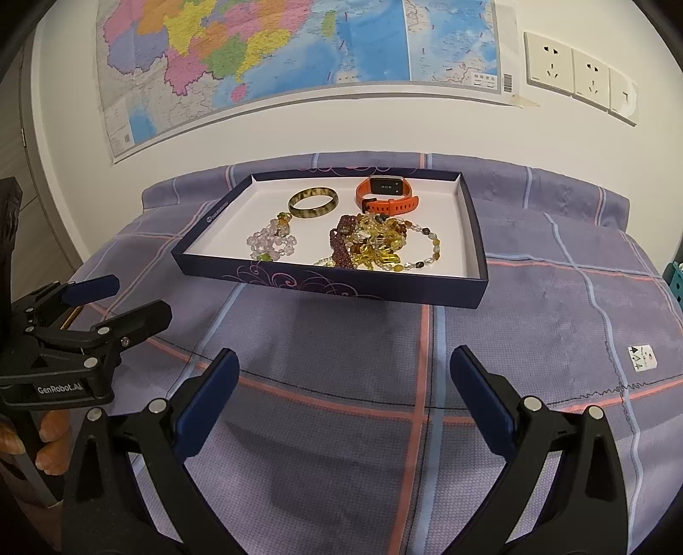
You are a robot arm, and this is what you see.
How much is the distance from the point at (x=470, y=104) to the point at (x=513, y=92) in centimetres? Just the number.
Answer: 7.5
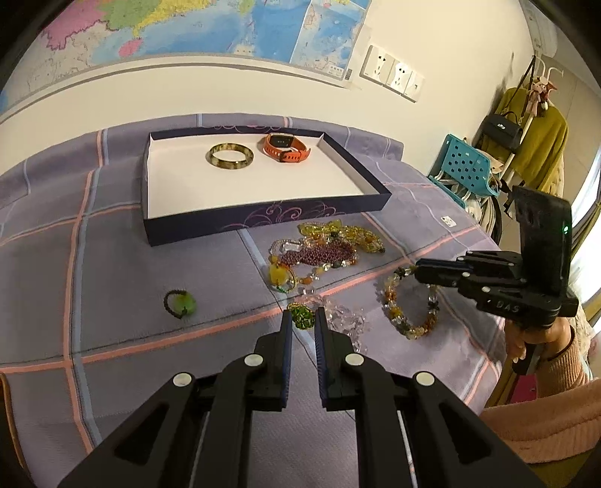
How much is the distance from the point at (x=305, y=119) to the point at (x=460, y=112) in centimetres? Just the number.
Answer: 75.4
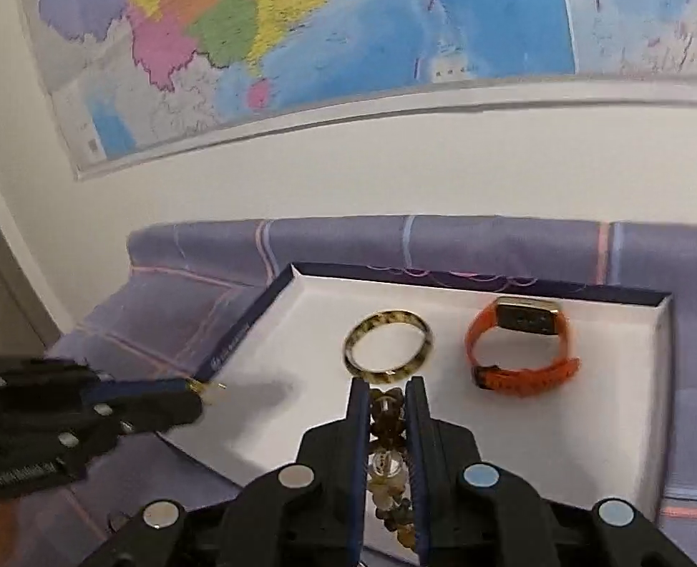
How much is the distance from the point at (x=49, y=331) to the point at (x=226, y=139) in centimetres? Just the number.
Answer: 133.5
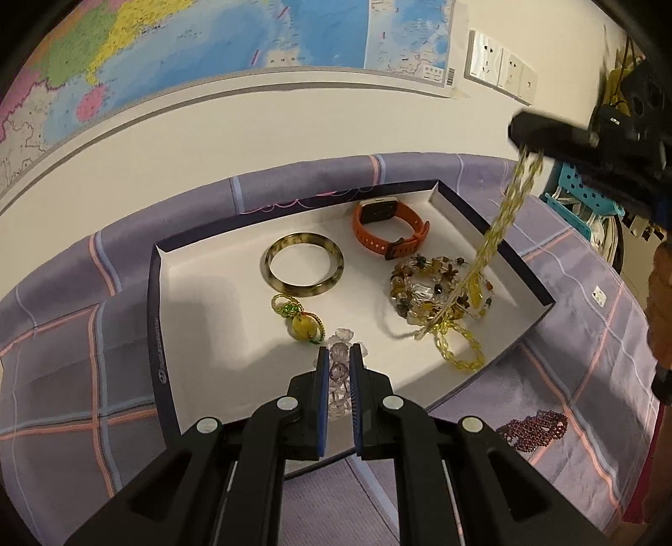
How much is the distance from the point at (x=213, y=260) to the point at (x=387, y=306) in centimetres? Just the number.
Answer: 14.7
